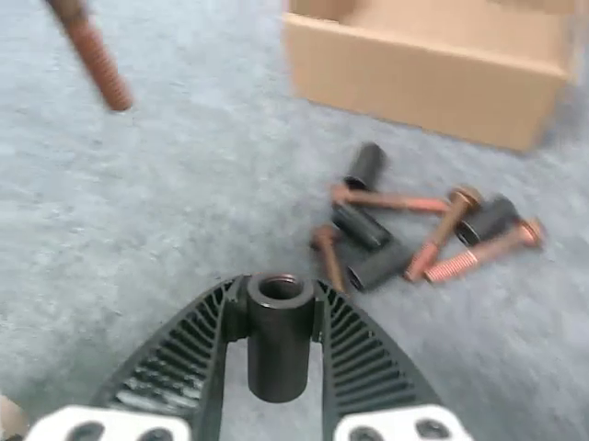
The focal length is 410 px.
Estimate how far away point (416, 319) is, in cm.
23.7
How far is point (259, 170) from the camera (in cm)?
30.6
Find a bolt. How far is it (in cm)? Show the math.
Position in the image: (526, 233)
Endpoints: (425, 271), (543, 228)
Size in pixels = sqrt((543 - 425)^2 + (271 - 228)^2) = 126 px
True size ≈ 7.4 cm
Distance = focal length * true size / size in pixels = 410 * 7.4 / 126 = 24.1 cm
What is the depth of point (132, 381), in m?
0.08
